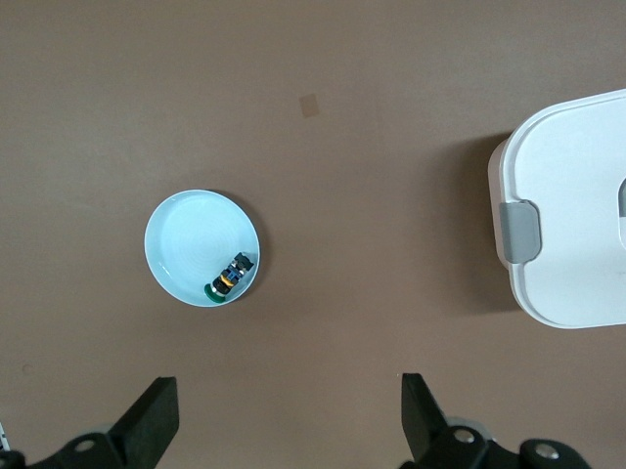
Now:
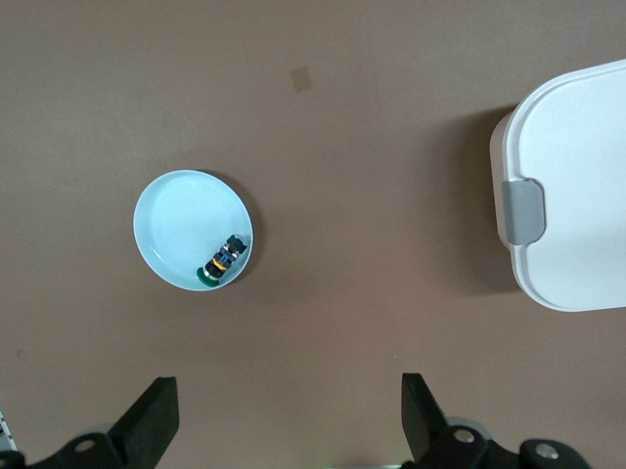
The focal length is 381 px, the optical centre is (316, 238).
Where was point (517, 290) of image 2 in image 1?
[517, 309]
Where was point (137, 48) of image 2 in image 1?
[155, 75]
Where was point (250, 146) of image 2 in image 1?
[259, 167]
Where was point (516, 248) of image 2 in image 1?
[514, 266]
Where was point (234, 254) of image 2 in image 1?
[241, 271]
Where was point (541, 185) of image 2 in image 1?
[536, 206]
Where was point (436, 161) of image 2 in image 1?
[437, 184]
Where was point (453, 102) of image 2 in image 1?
[452, 128]
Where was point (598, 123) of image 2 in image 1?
[587, 150]
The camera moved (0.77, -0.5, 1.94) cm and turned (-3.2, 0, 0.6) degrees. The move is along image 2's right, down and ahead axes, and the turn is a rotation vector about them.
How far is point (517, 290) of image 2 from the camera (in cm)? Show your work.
Match in image 1: (517, 309)
Lens distortion: small
Corrected for the turn = (517, 309) rotated by (3.2, 0, -0.6) degrees = (516, 285)
Disparity in y = 285 - 290 = -5 px, too small to triangulate
Estimated depth ≈ 54.5 cm
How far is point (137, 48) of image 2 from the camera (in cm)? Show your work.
Match in image 1: (155, 75)
Lens distortion: small
Corrected for the turn = (155, 75) rotated by (3.2, 0, -0.6) degrees = (149, 51)
Disparity in x = 149 - 137 = 12 px
Pixels from centre = 149 - 316 = -167 px
Depth = (focal length × move right - pixels from centre × move ahead) / disparity = (381 × 0.77 - (-167) × 1.94) / 12 = (293.37 - (-323.98)) / 12 = 617.35 / 12 = 51.4 cm
